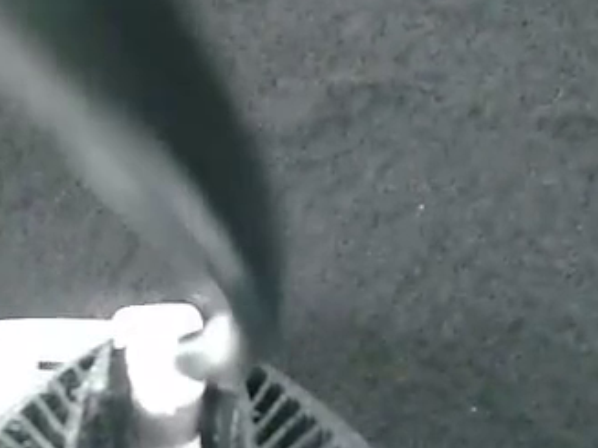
distance to pixel (258,41) minus distance to pixel (245,386):
5 cm
direct distance the two-prong plug at pixel (154,410)–pixel (383,302):
6 cm
which nearer pixel (105,399) vs pixel (15,136):
pixel (105,399)
relative depth pixel (432,414) wrt the two-prong plug at pixel (154,410):
3 cm
